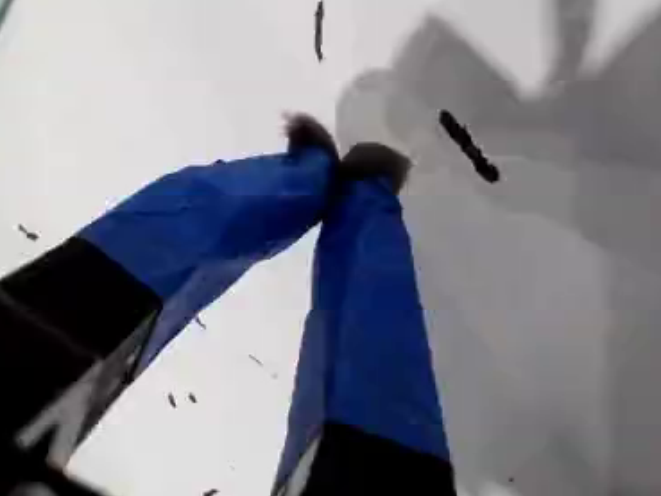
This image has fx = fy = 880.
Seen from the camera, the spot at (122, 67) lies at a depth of 22.9 centimeters.
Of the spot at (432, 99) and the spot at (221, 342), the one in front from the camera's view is the spot at (432, 99).
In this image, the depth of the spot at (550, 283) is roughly 15.6 centimeters.
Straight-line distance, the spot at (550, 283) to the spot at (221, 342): 9.5 centimeters.
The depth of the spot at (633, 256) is 14.5 centimeters.
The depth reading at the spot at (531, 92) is 15.0 centimeters.
